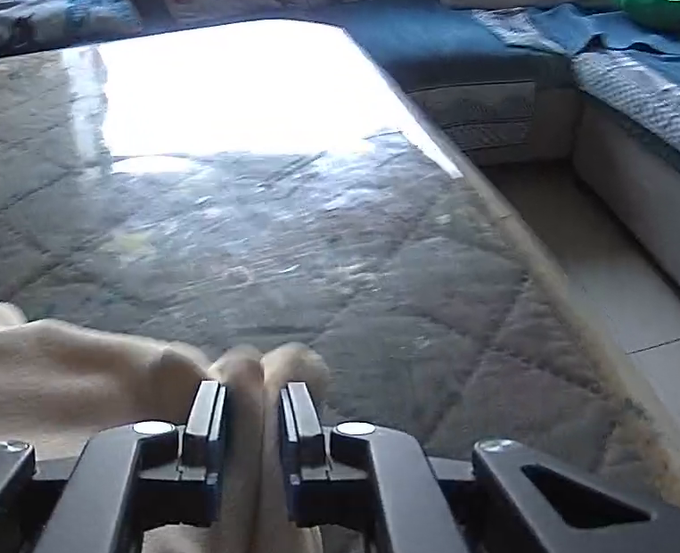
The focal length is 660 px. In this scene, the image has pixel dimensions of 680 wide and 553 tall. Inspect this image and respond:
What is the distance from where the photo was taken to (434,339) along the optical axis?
227 mm

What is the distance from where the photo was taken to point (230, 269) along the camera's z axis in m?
0.25

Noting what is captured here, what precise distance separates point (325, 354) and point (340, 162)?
13.3 cm

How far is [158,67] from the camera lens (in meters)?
0.43

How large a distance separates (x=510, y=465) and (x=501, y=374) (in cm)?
12.9

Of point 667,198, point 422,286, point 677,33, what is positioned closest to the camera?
point 422,286

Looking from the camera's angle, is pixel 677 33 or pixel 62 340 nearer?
pixel 62 340

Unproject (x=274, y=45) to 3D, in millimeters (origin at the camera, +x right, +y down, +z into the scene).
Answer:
(-45, -169, 463)

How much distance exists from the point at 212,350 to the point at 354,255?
0.243 feet

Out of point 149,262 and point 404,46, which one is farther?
point 404,46

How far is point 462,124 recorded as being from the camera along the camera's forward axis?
5.058 ft

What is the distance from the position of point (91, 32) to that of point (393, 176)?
1.41 metres

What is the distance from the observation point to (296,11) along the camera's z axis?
1674 millimetres

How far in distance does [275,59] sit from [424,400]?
12.21 inches

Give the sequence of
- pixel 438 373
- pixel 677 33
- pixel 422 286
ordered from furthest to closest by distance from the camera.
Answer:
1. pixel 677 33
2. pixel 422 286
3. pixel 438 373

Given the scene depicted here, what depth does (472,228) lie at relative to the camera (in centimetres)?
28.3

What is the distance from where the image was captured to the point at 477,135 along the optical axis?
1.57 metres

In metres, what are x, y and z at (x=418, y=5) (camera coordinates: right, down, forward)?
(0.236, -0.754, 1.757)

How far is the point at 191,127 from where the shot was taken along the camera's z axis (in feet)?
1.16

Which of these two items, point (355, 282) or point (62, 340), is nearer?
point (62, 340)

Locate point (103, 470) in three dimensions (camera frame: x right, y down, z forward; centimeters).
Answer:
(-3.1, 2.7, 8.4)

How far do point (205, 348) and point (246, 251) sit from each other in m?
0.06

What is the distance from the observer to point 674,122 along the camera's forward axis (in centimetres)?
122.9
